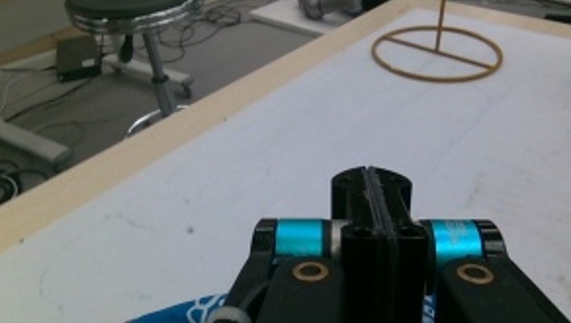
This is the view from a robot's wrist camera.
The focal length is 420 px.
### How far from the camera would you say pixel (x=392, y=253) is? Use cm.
about 8.2 centimetres

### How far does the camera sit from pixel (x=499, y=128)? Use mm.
about 381 millimetres

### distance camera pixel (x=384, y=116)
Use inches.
about 16.2 inches

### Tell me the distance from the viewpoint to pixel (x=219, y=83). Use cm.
about 185.3 centimetres

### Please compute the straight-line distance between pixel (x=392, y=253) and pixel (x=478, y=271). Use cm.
about 1.7 centimetres

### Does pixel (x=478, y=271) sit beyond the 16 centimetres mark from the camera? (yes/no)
no

